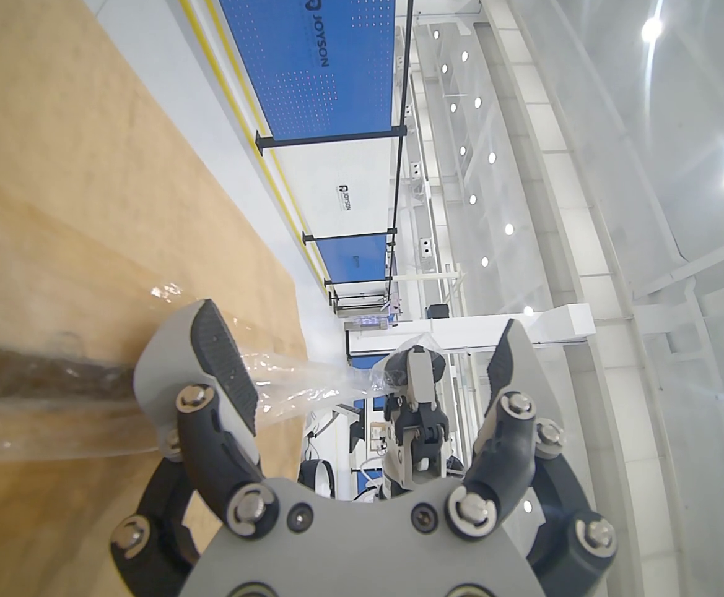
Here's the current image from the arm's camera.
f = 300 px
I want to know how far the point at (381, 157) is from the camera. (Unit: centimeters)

Close to 253.8cm.

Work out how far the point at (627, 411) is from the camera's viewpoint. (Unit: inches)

Close to 155.5in.

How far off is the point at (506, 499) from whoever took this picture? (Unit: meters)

Approximately 0.060m.

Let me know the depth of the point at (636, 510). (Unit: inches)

Estimated at 140.7in.

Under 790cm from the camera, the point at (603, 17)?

Yep.

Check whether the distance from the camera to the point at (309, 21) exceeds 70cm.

Yep.

